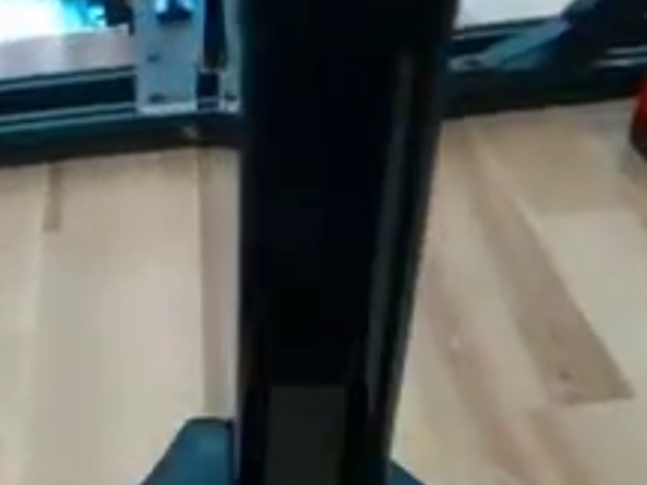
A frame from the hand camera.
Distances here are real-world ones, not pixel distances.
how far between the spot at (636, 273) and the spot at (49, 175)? ~29.2 centimeters
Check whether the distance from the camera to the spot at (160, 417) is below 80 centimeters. Yep.
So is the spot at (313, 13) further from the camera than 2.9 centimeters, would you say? Yep.
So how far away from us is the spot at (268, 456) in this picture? Approximately 6.9 centimeters.
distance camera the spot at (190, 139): It's 52.6 centimeters away.
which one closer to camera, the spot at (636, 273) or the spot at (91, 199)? It's the spot at (636, 273).
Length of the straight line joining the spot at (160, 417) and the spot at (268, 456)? It comes to 29.4 centimeters.
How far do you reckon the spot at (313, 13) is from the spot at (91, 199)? roughly 44.6 centimeters
